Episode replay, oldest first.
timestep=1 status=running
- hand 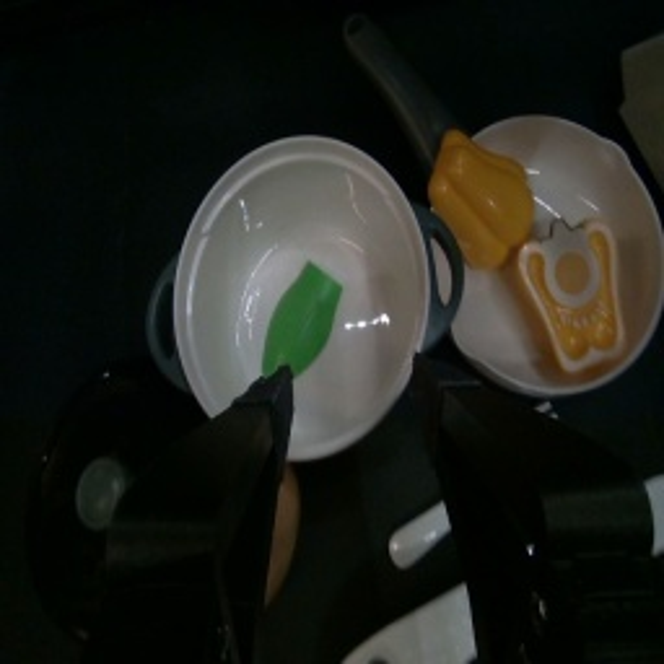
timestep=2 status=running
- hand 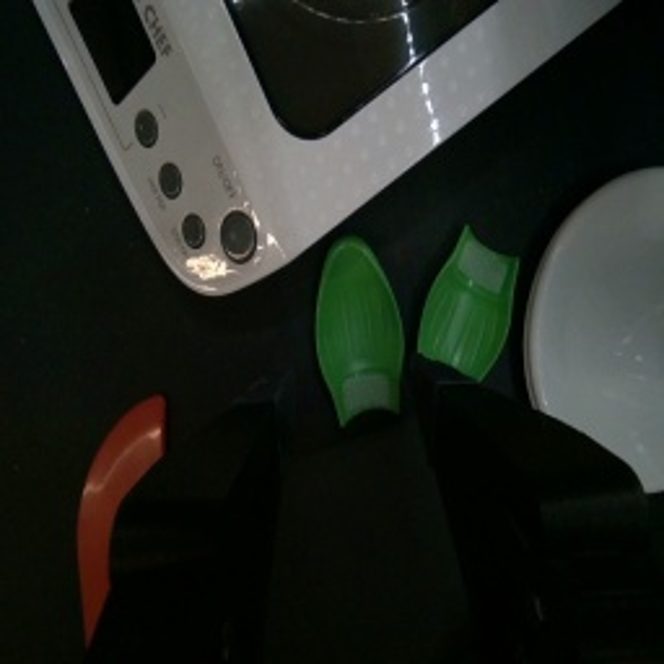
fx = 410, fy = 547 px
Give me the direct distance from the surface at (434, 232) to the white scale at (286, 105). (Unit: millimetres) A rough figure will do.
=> 72 mm
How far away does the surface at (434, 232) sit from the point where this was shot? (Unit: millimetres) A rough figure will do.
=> 168 mm
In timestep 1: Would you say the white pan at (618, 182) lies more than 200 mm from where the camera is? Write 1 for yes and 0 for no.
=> 1
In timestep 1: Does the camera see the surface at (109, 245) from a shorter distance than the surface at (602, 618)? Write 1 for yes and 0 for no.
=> 0
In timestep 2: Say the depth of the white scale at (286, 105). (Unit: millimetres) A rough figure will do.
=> 131 mm
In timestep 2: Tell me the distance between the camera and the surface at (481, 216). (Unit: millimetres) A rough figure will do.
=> 169 mm
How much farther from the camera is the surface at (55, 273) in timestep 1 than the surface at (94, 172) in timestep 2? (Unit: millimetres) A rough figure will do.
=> 160 mm
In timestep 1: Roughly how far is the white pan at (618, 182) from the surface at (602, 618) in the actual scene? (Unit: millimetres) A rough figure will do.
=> 281 mm
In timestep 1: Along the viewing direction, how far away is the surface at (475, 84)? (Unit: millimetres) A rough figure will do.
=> 328 mm
